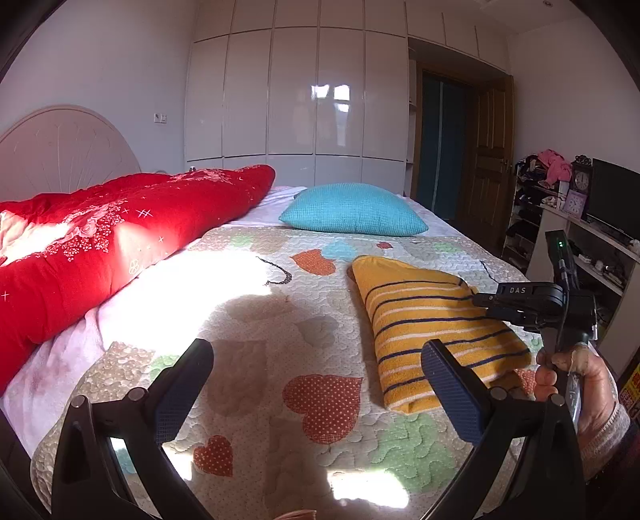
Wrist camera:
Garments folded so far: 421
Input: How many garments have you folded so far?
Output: I have folded 421 garments so far.
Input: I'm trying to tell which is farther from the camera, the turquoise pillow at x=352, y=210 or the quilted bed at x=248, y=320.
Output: The turquoise pillow
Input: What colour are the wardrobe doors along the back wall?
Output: The wardrobe doors are white.
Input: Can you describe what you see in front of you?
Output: I see a bedroom with a patterned quilt on the bed, bright bedding and cushions on top, tall cabinets behind it, and a person's hand holding a black device at the right.
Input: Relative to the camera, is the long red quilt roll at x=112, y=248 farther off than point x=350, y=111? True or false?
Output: False
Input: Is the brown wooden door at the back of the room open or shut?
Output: The brown wooden door is open.
